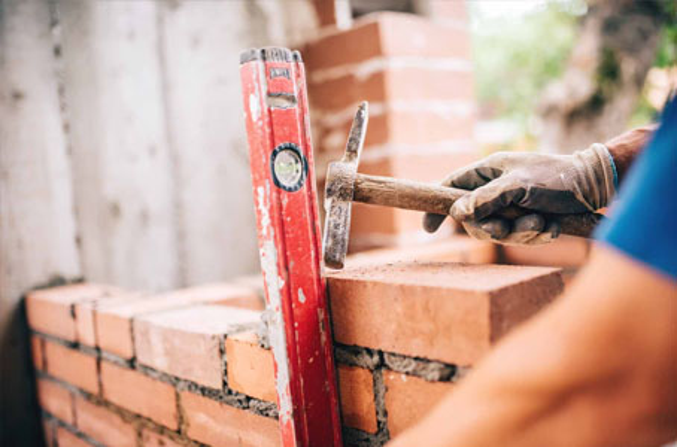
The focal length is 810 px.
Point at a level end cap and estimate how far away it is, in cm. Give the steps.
Position in the image: (270, 55)
Opposite edges: (240, 54), (300, 55)
Size in the image = √((300 − 240)² + (55 − 54)²) = 60 px
Actual size ≈ 5.5 cm
Distance = focal length × actual size ÷ size in the image = 810 × 5.5 ÷ 60 = 74.2 cm
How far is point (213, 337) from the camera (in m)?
0.889
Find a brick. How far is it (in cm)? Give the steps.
Position in the image: (436, 307)
Opposite edges: (331, 313), (561, 289)
Size in the image = √((561 − 331)² + (313 − 289)²) = 231 px
Actual size ≈ 20.4 cm
Distance = focal length × actual size ÷ size in the image = 810 × 20.4 ÷ 231 = 71.5 cm
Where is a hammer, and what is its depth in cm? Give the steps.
Position in the image: (400, 198)
Opposite edges: (325, 189), (600, 219)
Size in the image = √((600 − 325)² + (219 − 189)²) = 277 px
Actual size ≈ 27.9 cm
Distance = focal length × actual size ÷ size in the image = 810 × 27.9 ÷ 277 = 81.6 cm
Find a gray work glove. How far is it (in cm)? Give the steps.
Position in the image: (528, 192)
Opposite edges: (424, 218), (613, 173)
Size in the image = √((613 − 424)² + (218 − 173)²) = 194 px
Actual size ≈ 21.1 cm
Distance = focal length × actual size ÷ size in the image = 810 × 21.1 ÷ 194 = 88.1 cm
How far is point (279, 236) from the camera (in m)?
0.743
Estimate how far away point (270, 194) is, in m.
0.740
